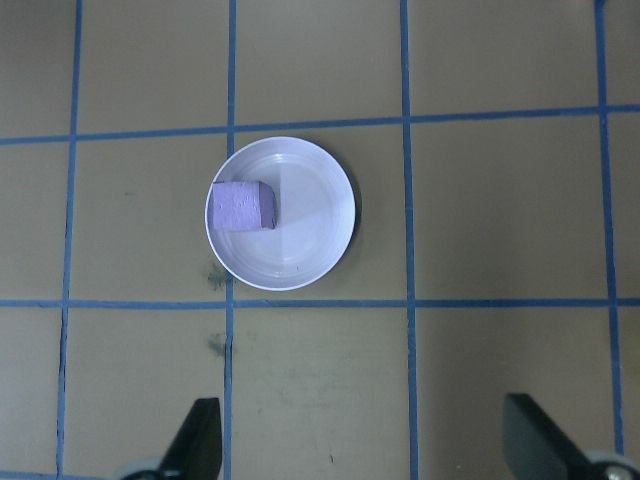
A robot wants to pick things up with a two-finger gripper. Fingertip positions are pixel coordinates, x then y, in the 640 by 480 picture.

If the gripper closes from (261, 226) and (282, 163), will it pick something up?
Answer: No

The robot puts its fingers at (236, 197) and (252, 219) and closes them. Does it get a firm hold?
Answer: No

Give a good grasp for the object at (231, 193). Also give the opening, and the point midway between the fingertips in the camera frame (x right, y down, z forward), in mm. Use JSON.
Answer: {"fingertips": [[225, 180], [263, 236]], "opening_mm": 90, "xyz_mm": [-104, -37, 593]}

